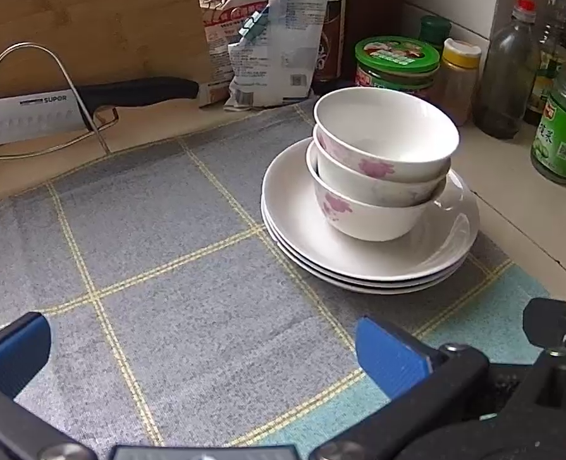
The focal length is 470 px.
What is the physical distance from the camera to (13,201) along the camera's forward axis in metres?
0.412

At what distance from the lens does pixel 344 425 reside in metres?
0.284

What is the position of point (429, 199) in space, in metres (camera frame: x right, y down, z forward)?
(0.108, -0.021, 0.333)

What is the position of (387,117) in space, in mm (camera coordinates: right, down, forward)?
(86, -89, 369)

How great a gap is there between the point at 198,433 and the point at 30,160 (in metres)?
0.359

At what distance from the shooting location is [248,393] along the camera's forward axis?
298mm

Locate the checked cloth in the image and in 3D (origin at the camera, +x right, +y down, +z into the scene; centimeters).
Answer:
[146, 224], at (-12.1, -0.5, 40.6)

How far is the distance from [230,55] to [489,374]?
485 millimetres

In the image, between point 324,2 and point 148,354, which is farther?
point 324,2

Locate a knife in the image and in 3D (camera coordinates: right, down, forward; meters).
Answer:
(45, 113), at (-0.228, -0.113, 0.406)

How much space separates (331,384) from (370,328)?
180mm

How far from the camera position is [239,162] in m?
0.475

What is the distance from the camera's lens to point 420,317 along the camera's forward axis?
0.349m

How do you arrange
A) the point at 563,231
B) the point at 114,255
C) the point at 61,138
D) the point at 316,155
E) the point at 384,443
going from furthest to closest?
the point at 61,138
the point at 563,231
the point at 114,255
the point at 316,155
the point at 384,443

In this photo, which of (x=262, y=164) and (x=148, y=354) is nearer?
(x=148, y=354)

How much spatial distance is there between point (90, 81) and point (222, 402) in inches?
13.07

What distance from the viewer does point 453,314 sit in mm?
353

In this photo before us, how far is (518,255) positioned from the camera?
40.3 centimetres

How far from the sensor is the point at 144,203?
0.424 metres
